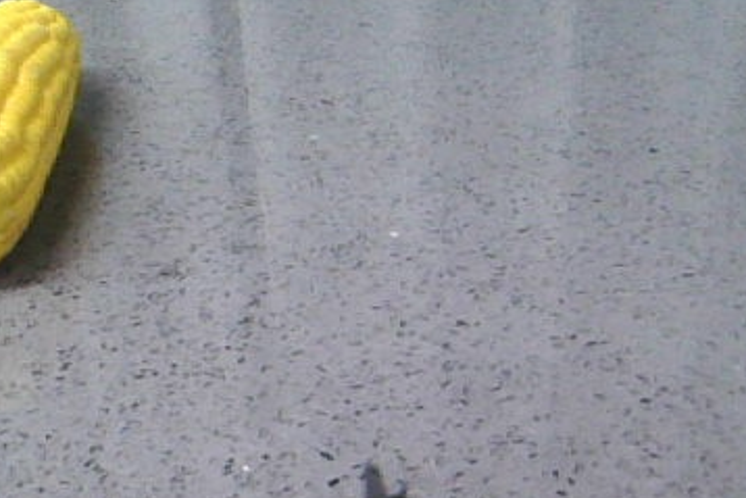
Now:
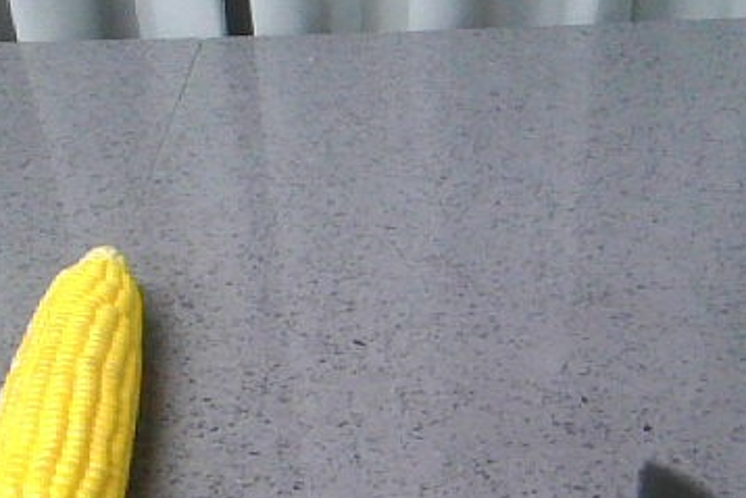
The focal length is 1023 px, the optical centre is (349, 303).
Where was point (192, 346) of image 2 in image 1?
[138, 109]
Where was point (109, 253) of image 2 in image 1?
[46, 6]
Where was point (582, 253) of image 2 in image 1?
[575, 34]
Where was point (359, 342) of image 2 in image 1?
[327, 101]
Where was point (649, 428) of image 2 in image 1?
[654, 149]
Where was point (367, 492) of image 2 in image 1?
[331, 205]
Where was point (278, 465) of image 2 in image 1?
[229, 188]
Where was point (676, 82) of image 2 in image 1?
out of view
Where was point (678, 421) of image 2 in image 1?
[688, 144]
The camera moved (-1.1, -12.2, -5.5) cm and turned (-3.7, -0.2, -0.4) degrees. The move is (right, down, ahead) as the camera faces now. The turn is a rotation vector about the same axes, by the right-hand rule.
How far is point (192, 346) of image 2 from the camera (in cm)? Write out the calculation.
Match in image 1: (138, 109)
Lens distortion: small
With the camera's turn undone = (138, 109) rotated by (3.7, 0.2, 0.4) degrees = (140, 38)
Parallax in y = 38 - 346 = -308 px
Pixels from centre = 38 - 303 = -265 px
Depth = (focal length * move down - pixels from centre * move ahead) / parallax = (1023 * (-12.2) - (-265) * (-5.5)) / (-308) = (-12480.6 - 1457.5) / (-308) = -13938.1 / (-308) = 45.3 cm
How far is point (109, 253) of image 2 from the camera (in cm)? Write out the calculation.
Match in image 1: (46, 6)
Lens distortion: small
With the camera's turn undone = (46, 6) rotated by (3.7, 0.2, 0.4) degrees = (46, -69)
Parallax in y = -69 - 253 = -322 px
Pixels from centre = -69 - 303 = -372 px
Depth = (focal length * move down - pixels from centre * move ahead) / parallax = (1023 * (-12.2) - (-372) * (-5.5)) / (-322) = (-12480.6 - 2046) / (-322) = -14526.6 / (-322) = 45.1 cm
